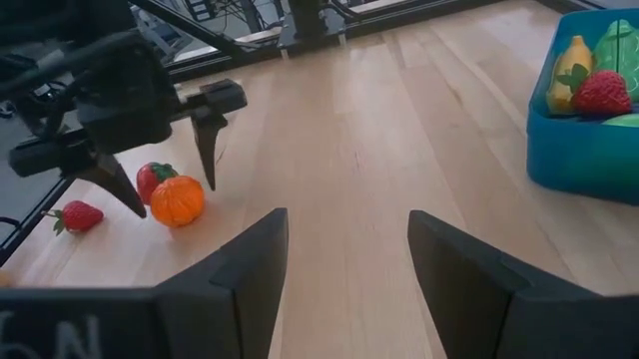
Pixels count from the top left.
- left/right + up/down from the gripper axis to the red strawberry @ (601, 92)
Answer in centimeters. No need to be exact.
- right 20 centimeters, up 3 centimeters
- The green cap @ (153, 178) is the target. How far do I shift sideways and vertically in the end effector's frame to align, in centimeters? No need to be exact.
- left 18 centimeters, down 6 centimeters
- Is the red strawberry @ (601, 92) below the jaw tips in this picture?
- no
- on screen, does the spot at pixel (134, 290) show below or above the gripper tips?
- below
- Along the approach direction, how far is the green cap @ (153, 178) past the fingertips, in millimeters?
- 221 millimeters
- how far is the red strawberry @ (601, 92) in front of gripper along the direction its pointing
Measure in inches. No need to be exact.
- 6 inches
